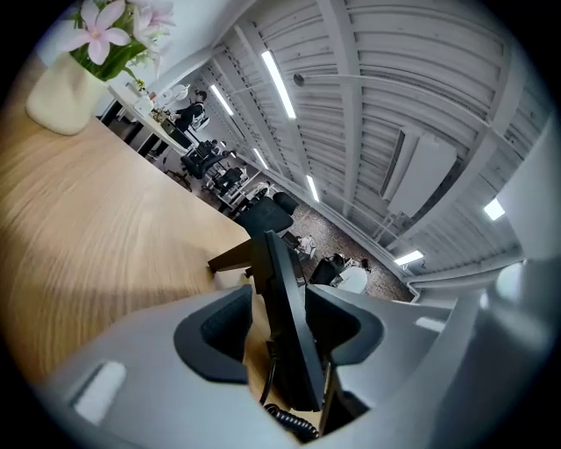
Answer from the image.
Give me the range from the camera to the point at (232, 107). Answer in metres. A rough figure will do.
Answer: 3.76 m
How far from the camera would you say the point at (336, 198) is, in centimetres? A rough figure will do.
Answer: 384 cm
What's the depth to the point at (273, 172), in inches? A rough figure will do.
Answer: 197 in
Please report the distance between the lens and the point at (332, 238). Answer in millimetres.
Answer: 4077 mm
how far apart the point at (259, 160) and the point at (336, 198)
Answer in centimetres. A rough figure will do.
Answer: 334 cm
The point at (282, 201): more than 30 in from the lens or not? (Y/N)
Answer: Y
